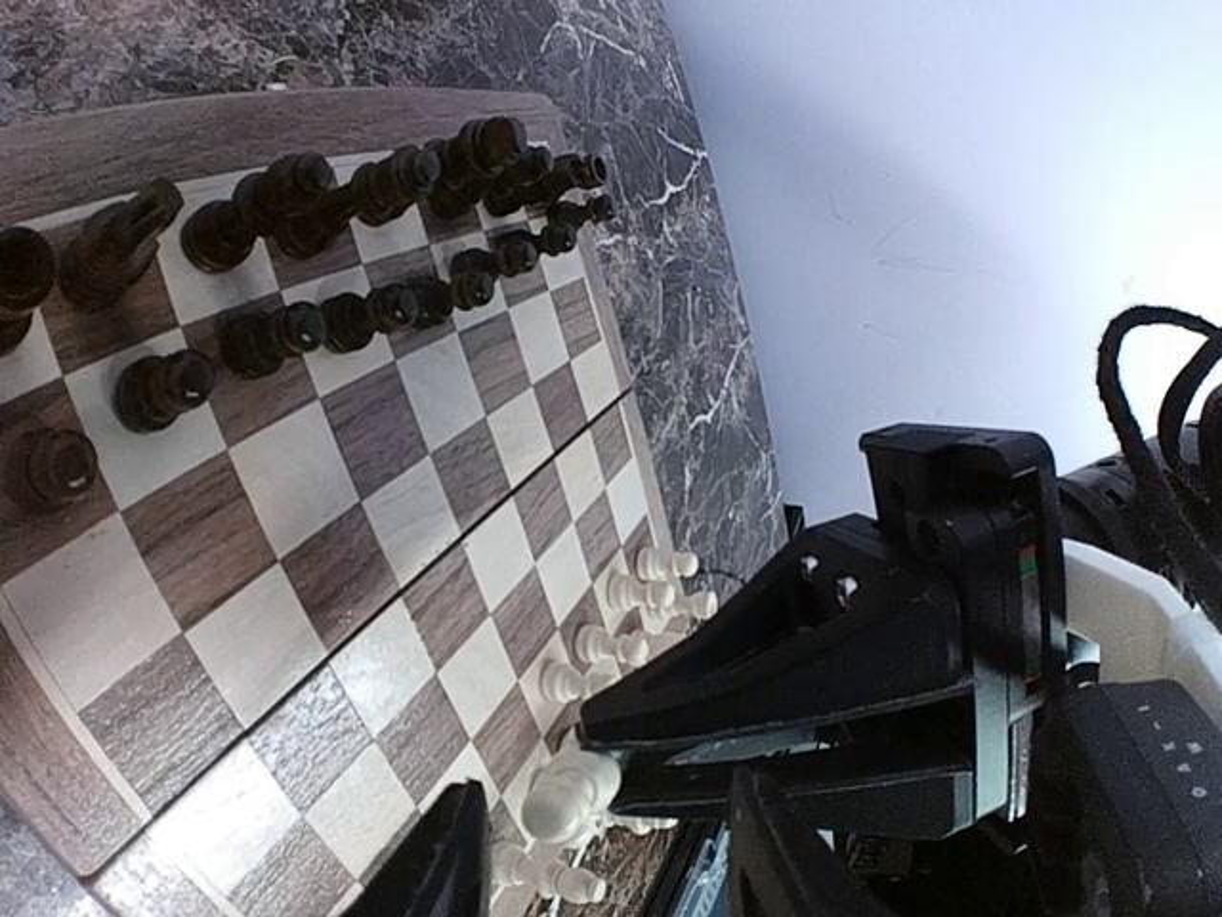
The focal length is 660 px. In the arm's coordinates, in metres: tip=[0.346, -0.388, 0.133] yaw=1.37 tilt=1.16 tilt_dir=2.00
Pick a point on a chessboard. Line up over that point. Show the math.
Chessboard: pixel (291, 625)
Going straight down, the gripper lands at: (609, 808)
Gap right in the image ≈ 0.005 m (measured parallel to the ground, though from here the point appears left of the landing spot)
Gap up in the image ≈ 0.024 m
Image right, in the arm's axes = (cos(yaw), sin(yaw)) = (cos(1.37), sin(1.37)) = (0.199, 0.980)
Image up, in the arm's axes = (-sin(yaw), cos(yaw)) = (-0.980, 0.199)
Move = gap right × image right + gap up × image up = 0.005 × (0.199, 0.980) + 0.024 × (-0.980, 0.199) = (-0.023, 0.010) m
Target = tip + move = (0.346, -0.388) + (-0.023, 0.010) = (0.323, -0.378) m
Distance to move = √((-0.023)² + 0.010²) = 0.025 m
Already lined up (within 0.02 m)? 0.025 ≥ 0.02, so no
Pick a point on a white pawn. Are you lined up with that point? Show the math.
White pawn: pixel (655, 564)
Going straight down, the gripper lands at: (609, 808)
Gap right in the image ≈ 0.195 m
Gap up in the image ≈ 0.039 m
Image right, in the arm's axes = (cos(yaw), sin(yaw)) = (cos(1.37), sin(1.37)) = (0.199, 0.980)
Image up, in the arm's axes = (-sin(yaw), cos(yaw)) = (-0.980, 0.199)
Move = gap right × image right + gap up × image up = 0.195 × (0.199, 0.980) + 0.039 × (-0.980, 0.199) = (0.001, 0.199) m
Target = tip + move = (0.346, -0.388) + (0.001, 0.199) = (0.347, -0.189) m
Distance to move = √(0.001² + 0.199²) = 0.199 m
Lined up (within 0.02 m)? 0.199 ≥ 0.02, so no
